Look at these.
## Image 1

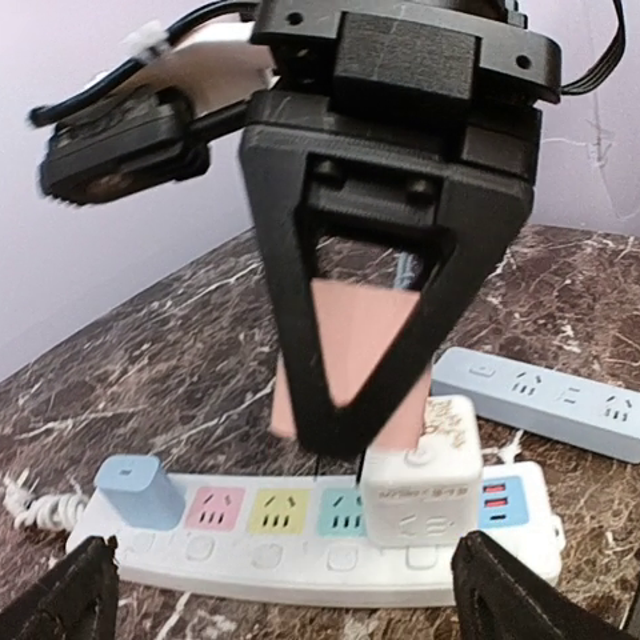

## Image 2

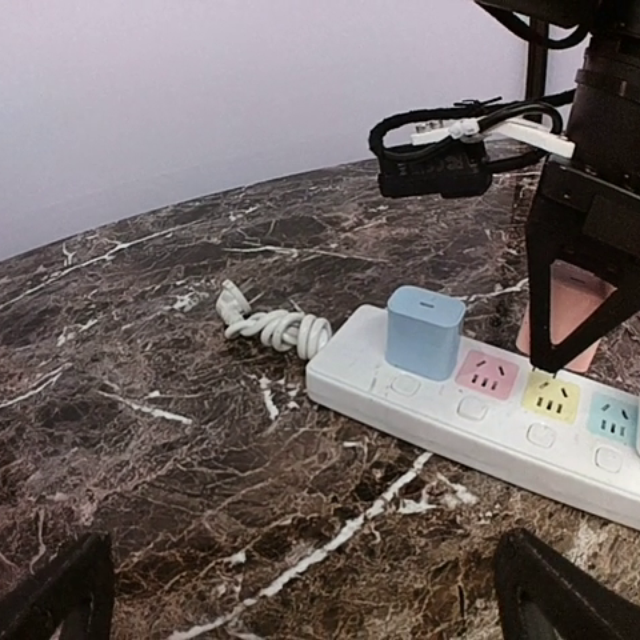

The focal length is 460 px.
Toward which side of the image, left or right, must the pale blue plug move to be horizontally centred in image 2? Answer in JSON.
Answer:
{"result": "left"}
